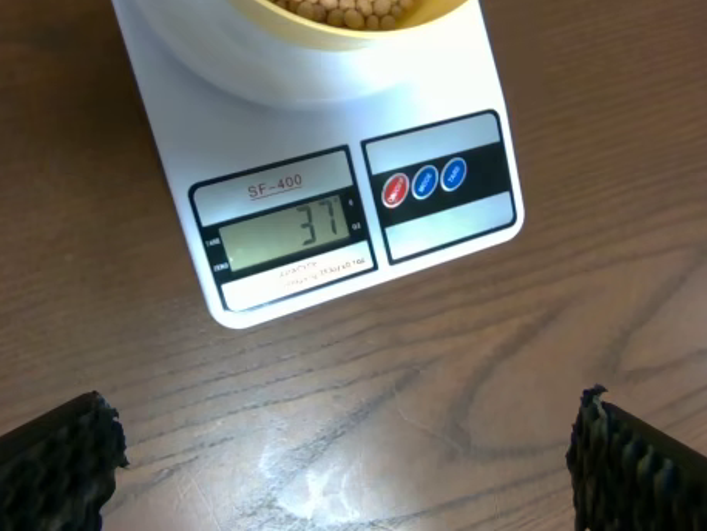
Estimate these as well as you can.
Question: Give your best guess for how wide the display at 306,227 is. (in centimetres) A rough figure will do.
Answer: It's about 2 centimetres across.

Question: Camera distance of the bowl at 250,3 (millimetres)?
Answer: That's 141 millimetres.

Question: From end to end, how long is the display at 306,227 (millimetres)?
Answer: Around 50 millimetres, longest side.

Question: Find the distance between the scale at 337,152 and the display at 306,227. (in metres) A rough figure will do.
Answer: ~0.03 metres

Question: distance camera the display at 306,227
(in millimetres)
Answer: 210 millimetres, roughly.

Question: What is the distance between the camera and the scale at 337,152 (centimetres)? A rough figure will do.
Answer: I'd estimate 21 centimetres.

